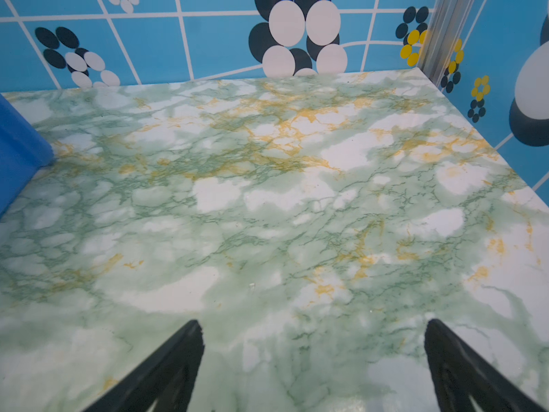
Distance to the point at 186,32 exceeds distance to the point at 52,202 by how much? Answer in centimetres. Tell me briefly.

About 12.1 cm.

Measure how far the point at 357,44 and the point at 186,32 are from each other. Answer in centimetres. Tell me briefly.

26.8 cm or so.

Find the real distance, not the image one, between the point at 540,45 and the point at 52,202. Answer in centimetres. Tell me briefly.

52.1 cm

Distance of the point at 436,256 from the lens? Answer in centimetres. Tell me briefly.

16.6 cm.

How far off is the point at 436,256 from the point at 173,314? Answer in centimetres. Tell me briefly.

I'd say 19.4 cm.

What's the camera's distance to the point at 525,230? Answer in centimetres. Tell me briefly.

Maybe 16.9 cm.

